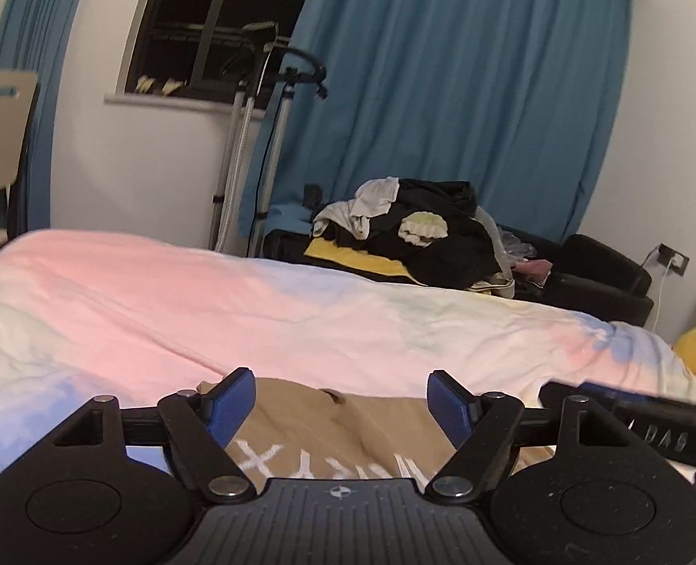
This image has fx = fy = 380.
* **the spot at pixel 620,102 vs the spot at pixel 66,389 depth delta (meters):** 1.269
* **the spot at pixel 562,212 vs the bed located at 192,311 depth delta (meters):** 1.411
* **the tan shirt located at 345,427 vs the spot at pixel 176,510 depth delta (meters):** 0.242
* **the spot at pixel 396,43 vs the spot at pixel 262,277 depth delta (meters):** 0.801
* **distance camera to the spot at pixel 654,246 (meters):** 1.325
